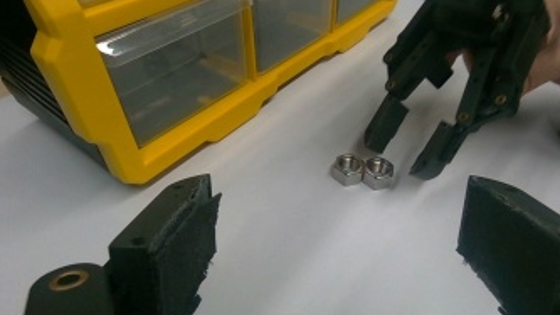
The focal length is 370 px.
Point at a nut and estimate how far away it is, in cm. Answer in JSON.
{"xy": [347, 170], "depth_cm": 26.1}
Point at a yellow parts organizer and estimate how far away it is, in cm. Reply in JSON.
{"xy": [169, 51], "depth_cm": 23.5}
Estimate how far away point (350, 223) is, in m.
0.243
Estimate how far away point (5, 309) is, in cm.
19.8
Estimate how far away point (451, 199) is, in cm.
26.0
